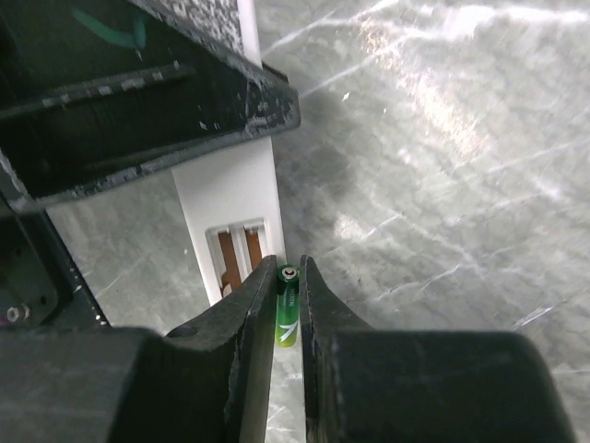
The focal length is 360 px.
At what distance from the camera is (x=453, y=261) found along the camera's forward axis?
15.7 cm

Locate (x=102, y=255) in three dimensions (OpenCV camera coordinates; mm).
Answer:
(-130, 23, 235)

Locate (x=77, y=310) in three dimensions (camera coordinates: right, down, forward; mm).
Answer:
(-152, 62, 244)

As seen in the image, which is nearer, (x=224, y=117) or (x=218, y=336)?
(x=218, y=336)

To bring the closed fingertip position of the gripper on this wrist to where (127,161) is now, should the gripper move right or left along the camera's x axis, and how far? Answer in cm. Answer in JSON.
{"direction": "left", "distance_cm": 4.4}

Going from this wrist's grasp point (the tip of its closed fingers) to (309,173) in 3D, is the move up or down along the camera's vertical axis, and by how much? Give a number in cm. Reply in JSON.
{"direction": "up", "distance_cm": 4.1}

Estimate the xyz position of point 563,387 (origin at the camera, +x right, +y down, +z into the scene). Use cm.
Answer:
(10.5, 6.7, 14.4)

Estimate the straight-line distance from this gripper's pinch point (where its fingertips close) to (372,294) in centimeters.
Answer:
4.8

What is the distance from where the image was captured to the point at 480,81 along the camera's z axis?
5.92 inches

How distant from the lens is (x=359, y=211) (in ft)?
0.563

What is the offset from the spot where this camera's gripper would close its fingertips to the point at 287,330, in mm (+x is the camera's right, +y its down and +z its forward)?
(-1, 28, 2)

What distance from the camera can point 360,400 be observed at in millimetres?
31

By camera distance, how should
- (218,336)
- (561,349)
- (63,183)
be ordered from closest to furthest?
(218,336), (63,183), (561,349)

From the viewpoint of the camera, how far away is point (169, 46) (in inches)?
3.78

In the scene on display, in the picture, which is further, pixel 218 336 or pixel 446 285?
pixel 446 285

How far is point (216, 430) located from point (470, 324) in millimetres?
135

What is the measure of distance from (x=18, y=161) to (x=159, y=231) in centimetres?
13.2

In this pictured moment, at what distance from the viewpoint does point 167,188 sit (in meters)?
0.213

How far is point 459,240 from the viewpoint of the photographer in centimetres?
15.6

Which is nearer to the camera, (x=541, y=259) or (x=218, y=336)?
(x=218, y=336)

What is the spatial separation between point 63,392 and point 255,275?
87 mm

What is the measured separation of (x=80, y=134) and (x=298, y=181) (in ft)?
0.338

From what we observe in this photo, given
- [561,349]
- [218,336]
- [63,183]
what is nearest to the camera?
[218,336]

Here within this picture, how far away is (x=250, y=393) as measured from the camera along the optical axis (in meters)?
0.064

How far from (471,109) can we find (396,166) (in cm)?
3.8

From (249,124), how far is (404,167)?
8.1cm

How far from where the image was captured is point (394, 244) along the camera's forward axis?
0.166 metres
